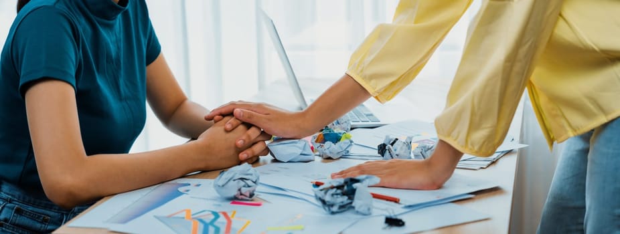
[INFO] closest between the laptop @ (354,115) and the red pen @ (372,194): The red pen
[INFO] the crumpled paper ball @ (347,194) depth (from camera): 1.30 m
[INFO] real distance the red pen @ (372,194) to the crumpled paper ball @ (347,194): 0.09 m
